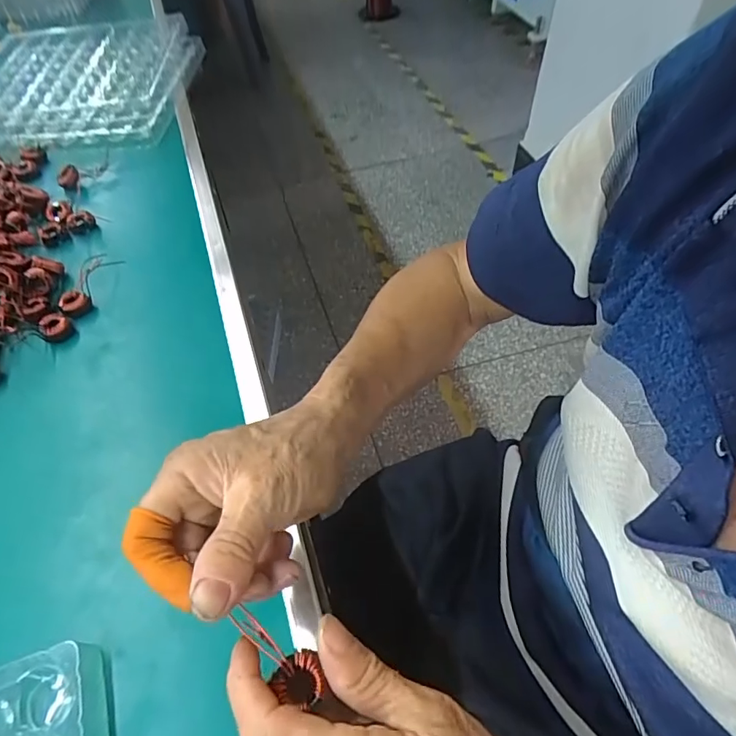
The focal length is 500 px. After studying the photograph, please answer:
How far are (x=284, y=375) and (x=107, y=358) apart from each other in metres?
0.860

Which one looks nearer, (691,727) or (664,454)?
(664,454)

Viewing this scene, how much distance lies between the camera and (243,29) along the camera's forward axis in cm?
166.9

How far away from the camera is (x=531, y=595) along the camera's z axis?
34.8 cm

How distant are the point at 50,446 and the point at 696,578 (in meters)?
0.413

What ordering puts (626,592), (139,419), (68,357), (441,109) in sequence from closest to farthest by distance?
(626,592) < (139,419) < (68,357) < (441,109)

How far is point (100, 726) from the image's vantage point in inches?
9.88

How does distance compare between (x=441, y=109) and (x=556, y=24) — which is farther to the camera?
(x=441, y=109)

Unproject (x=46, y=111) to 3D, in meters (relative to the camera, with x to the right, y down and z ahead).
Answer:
(-0.405, -0.320, 0.639)

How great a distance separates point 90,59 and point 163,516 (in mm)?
773

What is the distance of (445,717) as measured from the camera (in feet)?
0.609

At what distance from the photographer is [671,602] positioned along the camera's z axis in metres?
0.242

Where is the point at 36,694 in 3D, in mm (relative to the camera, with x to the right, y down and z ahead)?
(-186, 184, 259)

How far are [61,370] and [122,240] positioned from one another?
7.20 inches

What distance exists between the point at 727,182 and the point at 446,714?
24.2cm

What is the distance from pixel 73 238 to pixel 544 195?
1.553 feet

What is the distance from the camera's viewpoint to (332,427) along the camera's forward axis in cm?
26.5

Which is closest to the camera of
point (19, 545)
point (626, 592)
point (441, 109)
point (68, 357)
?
point (626, 592)

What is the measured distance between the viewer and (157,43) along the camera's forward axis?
743 mm

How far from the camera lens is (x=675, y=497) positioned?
0.223 metres

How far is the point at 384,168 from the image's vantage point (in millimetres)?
1850

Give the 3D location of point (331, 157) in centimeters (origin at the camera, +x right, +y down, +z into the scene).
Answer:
(-13.8, -76.5, 189.8)

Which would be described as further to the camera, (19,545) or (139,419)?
(139,419)
